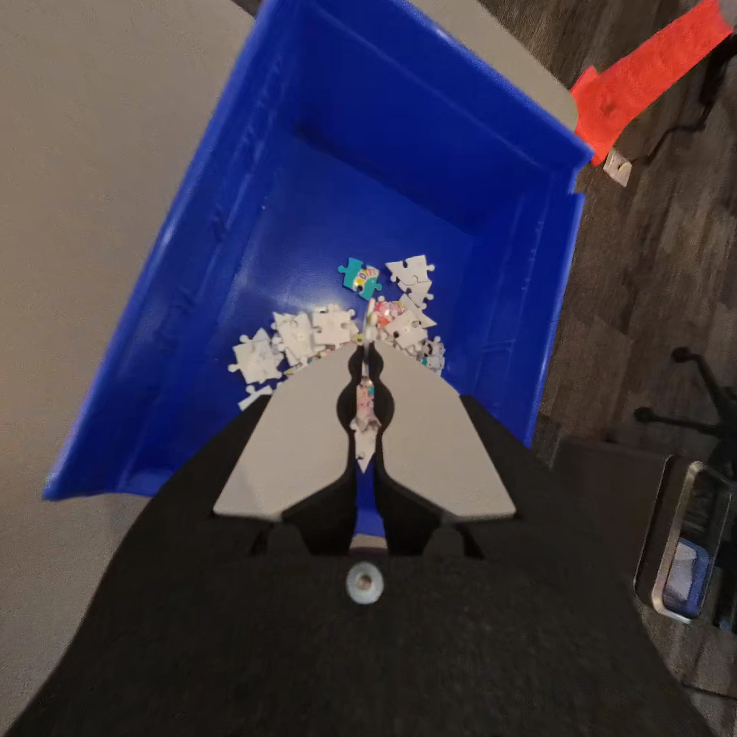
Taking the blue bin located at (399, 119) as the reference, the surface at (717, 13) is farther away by 70.2 centimetres.
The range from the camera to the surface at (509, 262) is 24.6 centimetres.
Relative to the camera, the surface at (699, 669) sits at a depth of 144.8 centimetres.
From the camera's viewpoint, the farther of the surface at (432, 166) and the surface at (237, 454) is the surface at (432, 166).
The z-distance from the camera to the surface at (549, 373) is 121.1 centimetres.
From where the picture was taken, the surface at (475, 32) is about 31.3 centimetres away.
